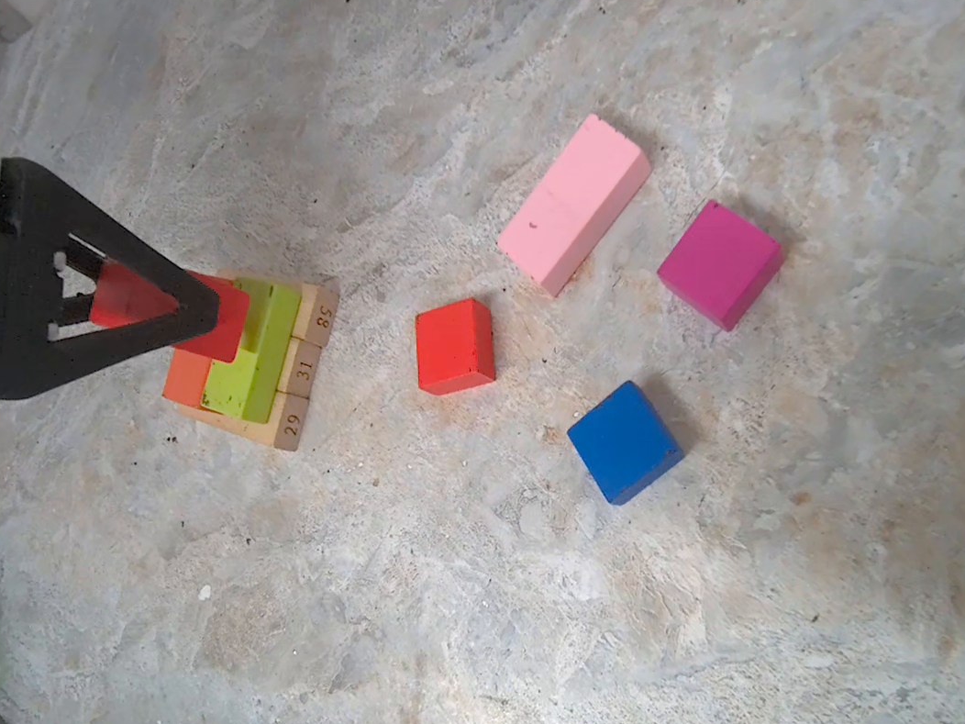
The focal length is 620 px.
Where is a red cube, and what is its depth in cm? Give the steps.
Location: (453, 331)
Opposite edges: (451, 305), (458, 390)
Apparent size = sqrt((458 - 451)^2 + (390 - 305)^2) = 85 px
Actual size ≈ 3.3 cm
Depth = focal length * actual size / apparent size = 620 * 3.3 / 85 = 24.1 cm
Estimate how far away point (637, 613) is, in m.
0.217
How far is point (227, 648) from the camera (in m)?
0.300
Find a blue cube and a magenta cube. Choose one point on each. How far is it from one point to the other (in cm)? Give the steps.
Blue cube: at (624, 442), depth ≈ 21.4 cm
Magenta cube: at (722, 262), depth ≈ 20.8 cm
Offset in the image plane ≈ 6.6 cm
Depth offset = 21.4 - 20.8 = 0.6 cm
Distance = sqrt(offset in the image plane^2 + depth offset^2) = sqrt(6.6^2 + 0.6^2) = 6.6 cm
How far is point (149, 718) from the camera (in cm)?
31.6
